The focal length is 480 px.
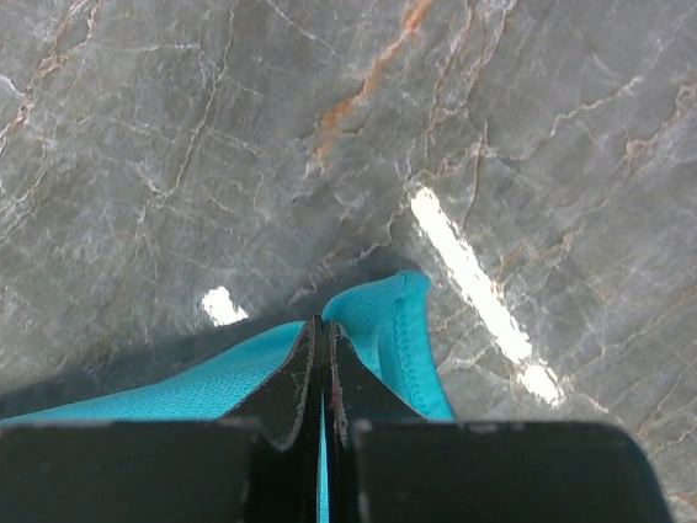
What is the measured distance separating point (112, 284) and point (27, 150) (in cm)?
6.1

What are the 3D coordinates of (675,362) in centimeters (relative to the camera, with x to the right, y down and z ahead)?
(12.5, 3.9, 18.6)

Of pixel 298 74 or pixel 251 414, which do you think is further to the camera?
pixel 298 74

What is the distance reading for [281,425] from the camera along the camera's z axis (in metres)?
0.075

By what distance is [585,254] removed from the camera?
0.592 feet

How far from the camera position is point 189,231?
0.185 metres

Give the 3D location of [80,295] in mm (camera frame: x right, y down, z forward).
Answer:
(-110, 14, 192)

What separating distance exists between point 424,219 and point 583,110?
0.219ft

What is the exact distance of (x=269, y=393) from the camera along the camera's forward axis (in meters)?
0.090

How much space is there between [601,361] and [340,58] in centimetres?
15.0

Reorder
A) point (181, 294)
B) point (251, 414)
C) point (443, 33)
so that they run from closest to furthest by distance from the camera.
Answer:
point (251, 414)
point (443, 33)
point (181, 294)

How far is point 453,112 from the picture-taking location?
17.4 cm

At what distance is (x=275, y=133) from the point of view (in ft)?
0.582

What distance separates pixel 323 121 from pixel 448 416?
4.80 inches

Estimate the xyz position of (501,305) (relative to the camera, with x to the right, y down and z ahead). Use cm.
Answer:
(5.8, 1.7, 18.5)

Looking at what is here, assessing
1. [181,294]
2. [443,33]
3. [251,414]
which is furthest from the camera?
[181,294]

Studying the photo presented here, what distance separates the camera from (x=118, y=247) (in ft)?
0.615

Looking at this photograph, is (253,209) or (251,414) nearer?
(251,414)

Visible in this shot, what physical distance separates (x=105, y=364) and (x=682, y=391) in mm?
231

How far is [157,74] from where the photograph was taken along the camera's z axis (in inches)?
6.90

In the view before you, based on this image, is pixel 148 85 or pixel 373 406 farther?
pixel 148 85

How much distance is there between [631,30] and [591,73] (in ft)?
0.059

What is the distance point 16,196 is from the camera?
0.609 ft
